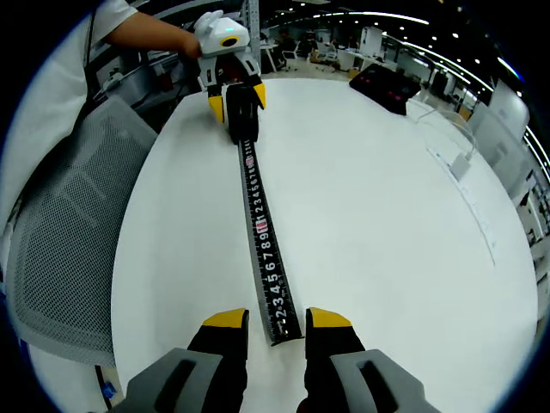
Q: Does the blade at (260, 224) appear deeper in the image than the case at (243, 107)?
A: no
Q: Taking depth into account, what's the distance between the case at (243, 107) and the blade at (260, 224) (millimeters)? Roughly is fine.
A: 182 millimeters
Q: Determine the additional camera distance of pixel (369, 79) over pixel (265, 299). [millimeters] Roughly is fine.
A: 284 millimeters
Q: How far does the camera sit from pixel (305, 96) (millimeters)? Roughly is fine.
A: 344 millimeters
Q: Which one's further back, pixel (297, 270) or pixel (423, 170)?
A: pixel (423, 170)
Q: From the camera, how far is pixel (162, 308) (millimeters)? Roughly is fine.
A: 132 millimeters
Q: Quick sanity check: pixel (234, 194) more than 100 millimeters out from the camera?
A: yes
